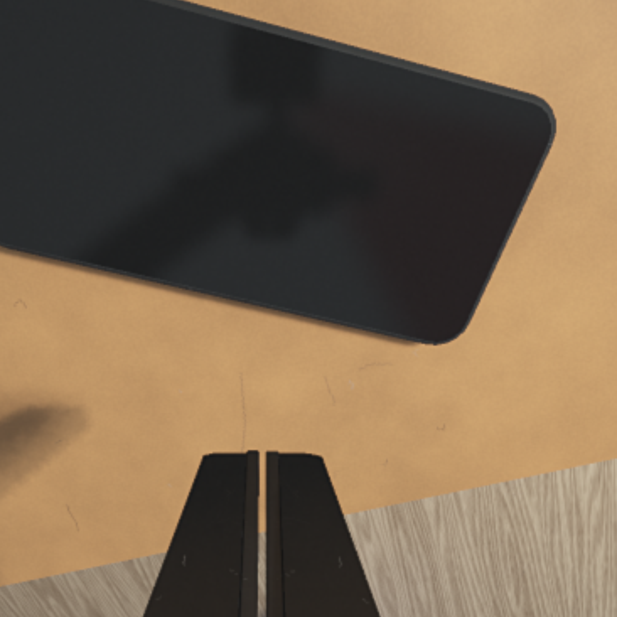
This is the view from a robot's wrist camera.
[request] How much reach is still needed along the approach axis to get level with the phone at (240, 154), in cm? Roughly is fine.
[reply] about 8 cm
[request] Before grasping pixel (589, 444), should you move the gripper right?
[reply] yep
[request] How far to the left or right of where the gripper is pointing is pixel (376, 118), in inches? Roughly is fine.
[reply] 1 in right
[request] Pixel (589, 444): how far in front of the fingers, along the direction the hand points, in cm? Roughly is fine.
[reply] about 8 cm
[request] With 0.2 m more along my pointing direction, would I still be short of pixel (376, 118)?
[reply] nope
